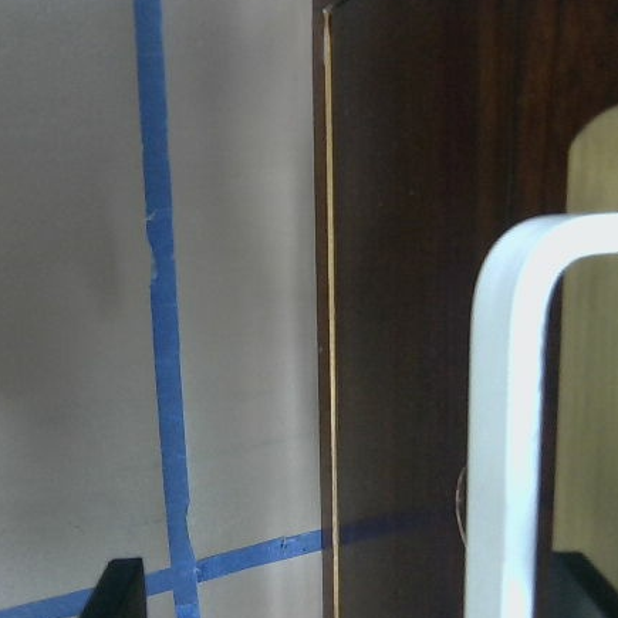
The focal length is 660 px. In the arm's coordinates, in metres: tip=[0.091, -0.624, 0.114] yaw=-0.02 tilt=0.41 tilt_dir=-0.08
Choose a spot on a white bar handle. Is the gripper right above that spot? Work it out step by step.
White bar handle: at (522, 270)
Spot straight below the gripper: (206, 439)
Error right in the picture ≈ 0.016 m
Error up in the picture ≈ 0.072 m
Picture right, in the arm's axes = (cos(yaw), sin(yaw)) = (cos(-0.02), sin(-0.02)) = (1.000, -0.020)
Picture up, in the arm's axes = (-sin(yaw), cos(yaw)) = (0.020, 1.000)
Move = error right × picture right + error up × picture up = 0.016 × (1.000, -0.020) + 0.072 × (0.020, 1.000) = (0.017, 0.072) m
Target = tip + move = (0.091, -0.624) + (0.017, 0.072) = (0.108, -0.552) m
Length of the move = √(0.017² + 0.072²) = 0.074 m
Lined up (within 0.02 m)? 0.074 ≥ 0.02, so no
